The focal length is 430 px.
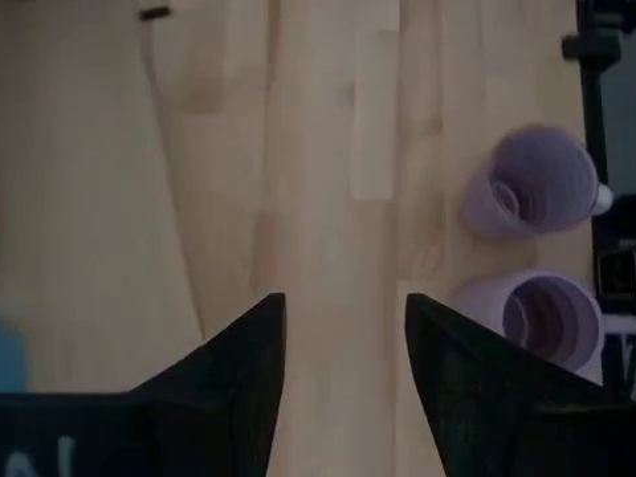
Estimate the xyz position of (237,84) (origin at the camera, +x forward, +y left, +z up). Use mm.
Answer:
(446, 84, 160)

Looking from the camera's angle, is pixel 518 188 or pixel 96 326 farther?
pixel 518 188

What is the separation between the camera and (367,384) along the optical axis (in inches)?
15.55

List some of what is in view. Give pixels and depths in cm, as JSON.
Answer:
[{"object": "purple mugs", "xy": [531, 178], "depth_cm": 39.8}]

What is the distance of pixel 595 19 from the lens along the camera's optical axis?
0.465 meters

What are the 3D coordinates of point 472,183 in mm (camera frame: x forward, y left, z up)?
(394, -141, 50)

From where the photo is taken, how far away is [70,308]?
25.7cm

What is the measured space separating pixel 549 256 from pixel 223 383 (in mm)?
432

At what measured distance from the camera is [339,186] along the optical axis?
1.409 feet

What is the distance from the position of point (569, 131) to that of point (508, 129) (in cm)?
6.4

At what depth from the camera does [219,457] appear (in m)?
0.053

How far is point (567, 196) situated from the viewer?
0.356m

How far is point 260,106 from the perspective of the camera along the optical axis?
44.2 centimetres

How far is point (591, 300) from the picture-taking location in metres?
0.315

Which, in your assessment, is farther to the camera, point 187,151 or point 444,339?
point 187,151

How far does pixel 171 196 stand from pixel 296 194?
170mm

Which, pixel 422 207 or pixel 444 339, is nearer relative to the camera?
pixel 444 339

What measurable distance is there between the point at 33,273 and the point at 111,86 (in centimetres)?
13.0
